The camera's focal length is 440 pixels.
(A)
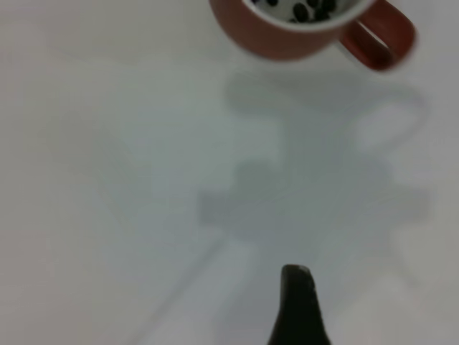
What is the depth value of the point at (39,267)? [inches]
The distance between the lens and the point at (39,267) is 12.3 inches.

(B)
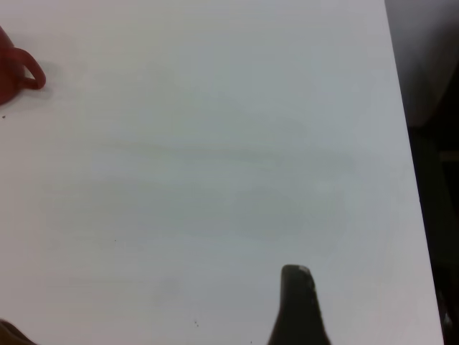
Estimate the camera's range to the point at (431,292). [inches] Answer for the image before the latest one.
The distance from the camera to the point at (431,292) comes out to 12.8 inches.

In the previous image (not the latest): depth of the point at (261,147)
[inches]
The camera sees the point at (261,147) at a depth of 12.0 inches.

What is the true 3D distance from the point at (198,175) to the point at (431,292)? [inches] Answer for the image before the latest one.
The distance from the point at (198,175) to the point at (431,292) is 7.6 inches.

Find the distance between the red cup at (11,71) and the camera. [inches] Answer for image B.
The picture puts the red cup at (11,71) at a depth of 21.5 inches.

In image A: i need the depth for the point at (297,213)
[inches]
The point at (297,213) appears at a camera distance of 12.3 inches.

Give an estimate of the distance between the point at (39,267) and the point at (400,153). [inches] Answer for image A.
The distance separating the point at (39,267) and the point at (400,153) is roughly 10.6 inches.

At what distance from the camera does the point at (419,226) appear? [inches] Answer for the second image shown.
The z-distance from the camera to the point at (419,226) is 20.2 inches.

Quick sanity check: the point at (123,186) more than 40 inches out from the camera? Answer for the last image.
No.

